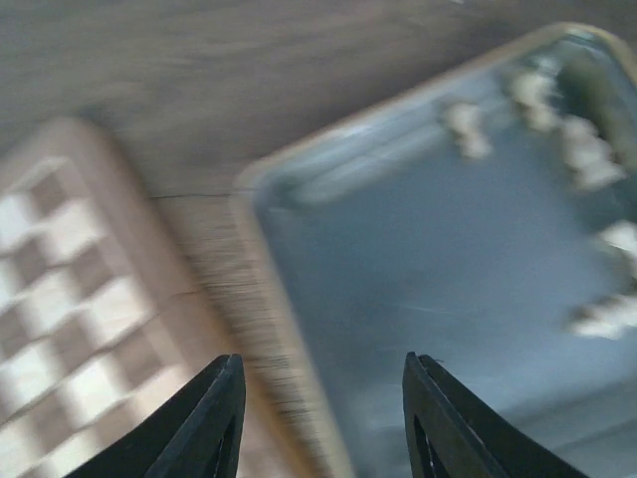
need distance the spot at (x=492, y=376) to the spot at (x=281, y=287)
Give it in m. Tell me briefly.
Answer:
0.125 metres or so.
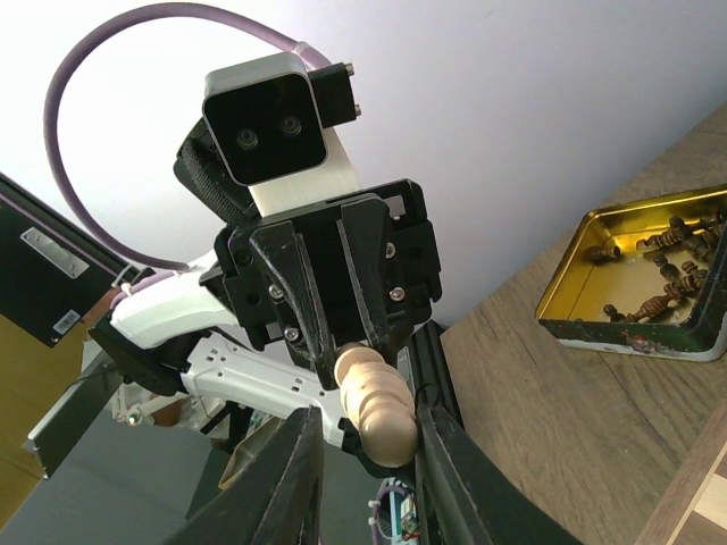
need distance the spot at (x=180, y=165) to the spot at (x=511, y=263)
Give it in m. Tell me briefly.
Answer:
0.606 metres or so.
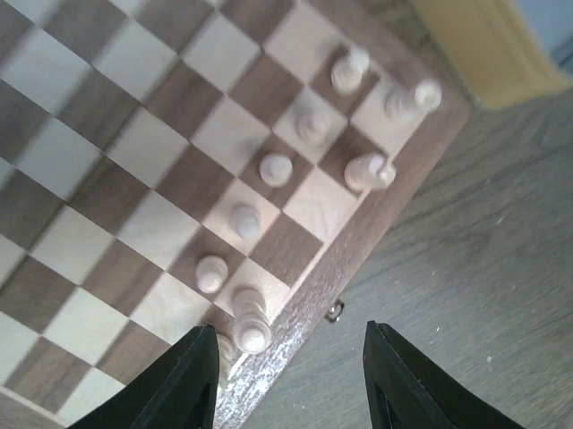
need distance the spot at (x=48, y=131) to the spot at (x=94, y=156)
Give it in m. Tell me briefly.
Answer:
0.024 metres or so.
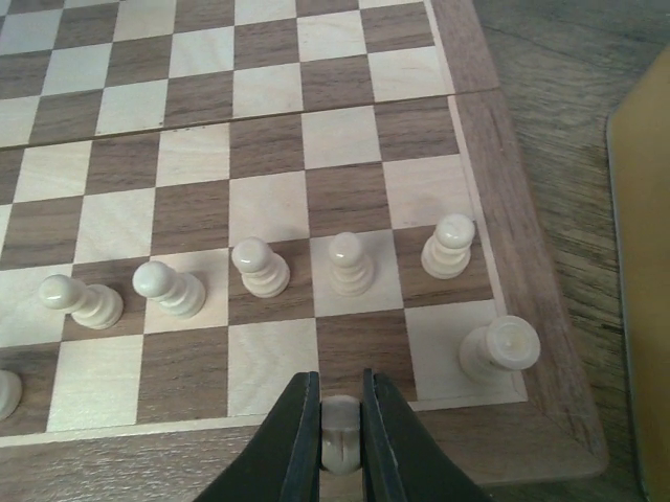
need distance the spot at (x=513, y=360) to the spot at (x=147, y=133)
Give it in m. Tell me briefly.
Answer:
0.166 metres or so.
